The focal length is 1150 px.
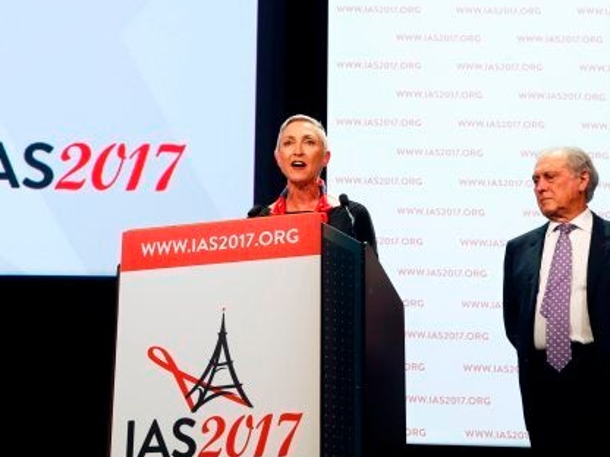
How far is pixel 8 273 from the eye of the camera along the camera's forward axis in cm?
446

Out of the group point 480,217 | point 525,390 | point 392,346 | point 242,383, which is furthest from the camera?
point 480,217

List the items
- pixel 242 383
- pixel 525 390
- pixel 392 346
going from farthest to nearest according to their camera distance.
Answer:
pixel 525 390
pixel 392 346
pixel 242 383

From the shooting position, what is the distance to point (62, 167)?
4567mm

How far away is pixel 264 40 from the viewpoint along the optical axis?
479 cm

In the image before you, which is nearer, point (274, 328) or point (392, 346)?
point (274, 328)

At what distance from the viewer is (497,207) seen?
4.81 meters

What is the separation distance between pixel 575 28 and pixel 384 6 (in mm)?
823

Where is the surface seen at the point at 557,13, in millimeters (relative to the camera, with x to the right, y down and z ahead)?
(1093, -929, 5022)

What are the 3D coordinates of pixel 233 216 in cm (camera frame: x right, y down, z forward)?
(-28, -5, 450)

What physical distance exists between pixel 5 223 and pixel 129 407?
2555 millimetres

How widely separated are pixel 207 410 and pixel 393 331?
70cm

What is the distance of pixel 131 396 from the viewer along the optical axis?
2.14 m

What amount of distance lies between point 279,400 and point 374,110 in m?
3.03

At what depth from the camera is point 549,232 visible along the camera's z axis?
13.8 feet

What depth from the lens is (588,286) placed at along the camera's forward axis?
399 centimetres

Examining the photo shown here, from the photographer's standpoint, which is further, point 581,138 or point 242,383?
point 581,138

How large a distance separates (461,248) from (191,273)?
2.75 metres

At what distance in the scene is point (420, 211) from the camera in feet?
15.8

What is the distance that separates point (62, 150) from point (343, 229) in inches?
71.2

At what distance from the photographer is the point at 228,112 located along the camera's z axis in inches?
183

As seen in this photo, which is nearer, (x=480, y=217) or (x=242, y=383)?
(x=242, y=383)

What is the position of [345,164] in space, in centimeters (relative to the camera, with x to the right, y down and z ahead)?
(17, -27, 487)
